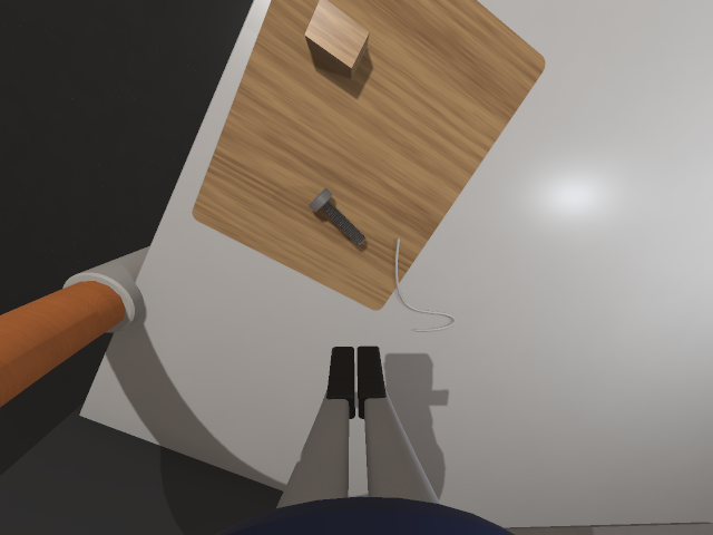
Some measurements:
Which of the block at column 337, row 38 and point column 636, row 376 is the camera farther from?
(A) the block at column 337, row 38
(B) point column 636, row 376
B

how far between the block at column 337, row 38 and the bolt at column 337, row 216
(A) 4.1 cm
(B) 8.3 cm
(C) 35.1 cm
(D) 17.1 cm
D

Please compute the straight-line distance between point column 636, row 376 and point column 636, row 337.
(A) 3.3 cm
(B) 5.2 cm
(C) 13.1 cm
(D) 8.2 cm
D

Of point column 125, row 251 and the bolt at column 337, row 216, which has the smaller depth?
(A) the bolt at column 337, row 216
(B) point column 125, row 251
A

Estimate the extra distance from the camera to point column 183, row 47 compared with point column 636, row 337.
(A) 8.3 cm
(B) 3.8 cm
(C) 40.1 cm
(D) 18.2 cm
C

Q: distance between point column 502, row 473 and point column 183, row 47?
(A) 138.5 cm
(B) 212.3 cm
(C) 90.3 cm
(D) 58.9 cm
A

